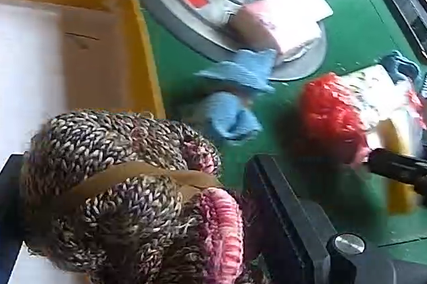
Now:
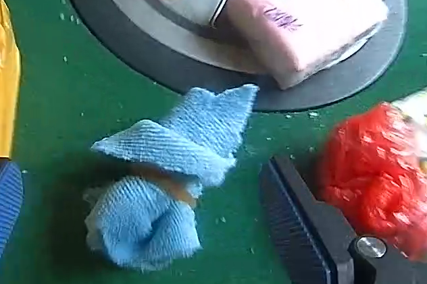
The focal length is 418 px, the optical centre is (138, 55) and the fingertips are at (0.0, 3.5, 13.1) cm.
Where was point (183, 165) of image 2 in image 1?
[249, 85]
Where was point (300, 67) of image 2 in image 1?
[282, 53]
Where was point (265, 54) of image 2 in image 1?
[258, 45]
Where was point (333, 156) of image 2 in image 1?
[308, 97]
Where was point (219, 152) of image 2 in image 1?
[263, 82]
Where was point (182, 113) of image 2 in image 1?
[241, 60]
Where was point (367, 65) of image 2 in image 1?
[308, 64]
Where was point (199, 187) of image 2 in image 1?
[251, 102]
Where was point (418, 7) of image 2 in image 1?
[333, 38]
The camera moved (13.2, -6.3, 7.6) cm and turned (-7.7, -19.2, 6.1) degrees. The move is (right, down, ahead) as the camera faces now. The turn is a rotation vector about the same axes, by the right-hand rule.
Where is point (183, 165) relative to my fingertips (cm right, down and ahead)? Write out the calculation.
In image 1: (249, 85)
Lens distortion: small
Corrected for the turn = (249, 85) rotated by (7.7, 19.2, -6.1) degrees = (421, 6)
Shift in x = 421 - 183 = 238 px
Pixels from centre = 421 - 138 = 283 px
Depth = (focal length · move right - pixels from centre · move ahead) / shift = (418 · 13.2 - 283 · 7.6) / 238 = (5517.6 - 2150.8) / 238 = 3366.8 / 238 = 14.1 cm
Right of the camera ≈ 1.6 cm
Down from the camera ≈ 3.9 cm
From the fingertips = (right, down, depth) - fingertips = (1.6, 3.9, 14.1) - (0.0, 3.5, 13.1) = (1.6, 0.4, 1.0) cm
If I closed now, would that point be between the fingertips? maybe
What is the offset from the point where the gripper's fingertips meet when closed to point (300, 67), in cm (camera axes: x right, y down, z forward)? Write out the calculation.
In image 1: (282, 53)
Lens distortion: noticeable, but triangulation still works here
Corrected for the turn = (282, 53) rotated by (7.7, 19.2, -6.1) degrees = (466, -38)
Shift in x = 466 - 300 = 166 px
Pixels from centre = 466 - 138 = 328 px
Depth = (focal length · move right - pixels from centre · move ahead) / shift = (418 · 13.2 - 328 · 7.6) / 166 = (5517.6 - 2492.8) / 166 = 3024.8 / 166 = 18.2 cm
Right of the camera ≈ 7.5 cm
Down from the camera ≈ 0.6 cm
From the fingertips = (right, down, depth) - fingertips = (7.5, 0.6, 18.2) - (0.0, 3.5, 13.1) = (7.5, -2.9, 5.1) cm
If I closed now, would that point be between the fingertips? no
